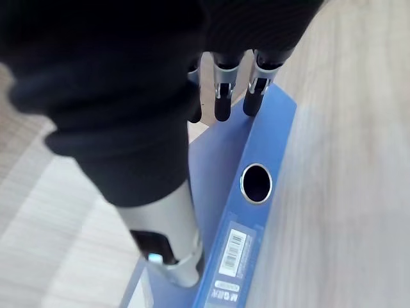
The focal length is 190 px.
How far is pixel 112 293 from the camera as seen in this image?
0.290 m

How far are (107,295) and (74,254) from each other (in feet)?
0.251

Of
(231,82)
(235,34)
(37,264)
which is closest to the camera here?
(235,34)

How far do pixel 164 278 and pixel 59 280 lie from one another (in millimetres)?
224

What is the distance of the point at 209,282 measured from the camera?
0.107 metres

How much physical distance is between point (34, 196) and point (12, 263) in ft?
0.306

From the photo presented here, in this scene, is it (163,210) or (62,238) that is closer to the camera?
(163,210)

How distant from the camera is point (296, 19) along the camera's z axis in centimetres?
6.2

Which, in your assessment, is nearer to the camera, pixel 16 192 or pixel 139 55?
pixel 139 55

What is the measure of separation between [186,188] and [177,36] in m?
0.044

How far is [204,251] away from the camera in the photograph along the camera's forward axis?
0.405 ft

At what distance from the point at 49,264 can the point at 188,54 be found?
0.349m

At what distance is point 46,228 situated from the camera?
0.285 meters

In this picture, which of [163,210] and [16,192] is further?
[16,192]

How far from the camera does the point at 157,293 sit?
0.145m

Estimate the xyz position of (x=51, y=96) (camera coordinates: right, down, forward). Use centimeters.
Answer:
(-3.3, -1.4, 4.4)

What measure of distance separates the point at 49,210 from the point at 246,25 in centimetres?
35.3

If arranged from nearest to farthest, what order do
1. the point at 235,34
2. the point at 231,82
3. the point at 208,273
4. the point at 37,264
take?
1. the point at 235,34
2. the point at 208,273
3. the point at 231,82
4. the point at 37,264

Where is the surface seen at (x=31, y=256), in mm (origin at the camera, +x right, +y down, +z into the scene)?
(-233, 133, 270)

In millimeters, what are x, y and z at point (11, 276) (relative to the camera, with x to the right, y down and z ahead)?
(-252, 156, 258)

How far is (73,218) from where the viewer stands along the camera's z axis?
11.78 inches

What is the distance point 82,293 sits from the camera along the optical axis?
0.277 meters

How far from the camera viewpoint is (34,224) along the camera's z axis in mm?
283
